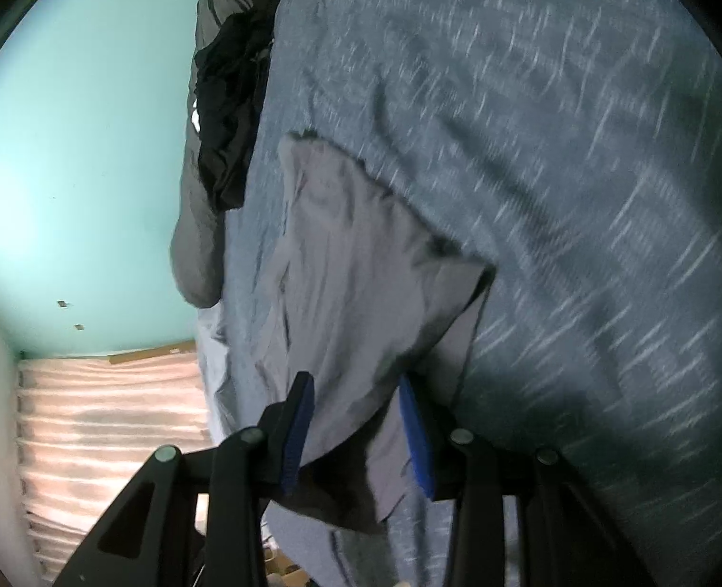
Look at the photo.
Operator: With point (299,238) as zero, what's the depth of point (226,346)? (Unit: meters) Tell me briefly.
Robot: Around 1.037 m deeper.
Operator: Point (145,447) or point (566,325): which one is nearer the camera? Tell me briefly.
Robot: That's point (566,325).
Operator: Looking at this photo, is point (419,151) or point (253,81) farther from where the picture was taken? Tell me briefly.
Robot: It would be point (253,81).
